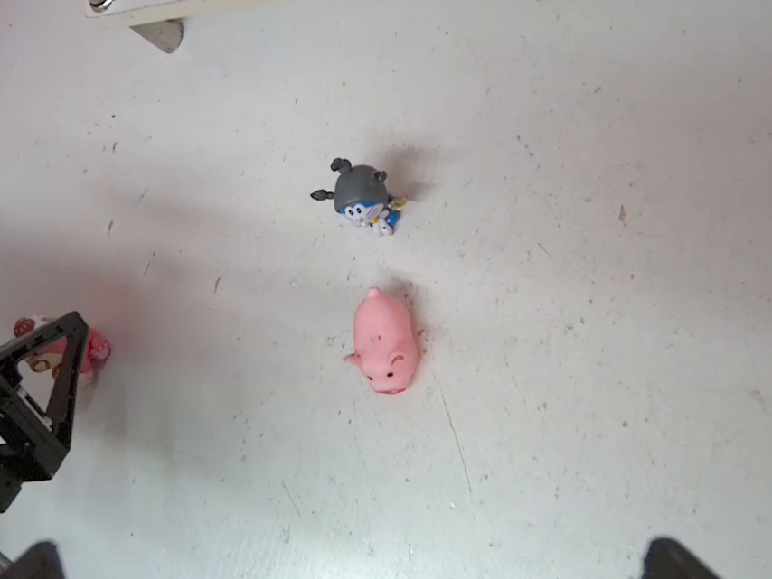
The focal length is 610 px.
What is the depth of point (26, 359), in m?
0.343
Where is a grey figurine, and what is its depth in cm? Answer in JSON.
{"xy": [362, 198], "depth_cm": 32.2}
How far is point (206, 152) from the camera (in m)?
0.442
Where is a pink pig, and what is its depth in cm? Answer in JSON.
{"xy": [387, 352], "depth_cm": 30.8}
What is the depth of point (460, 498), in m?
0.298
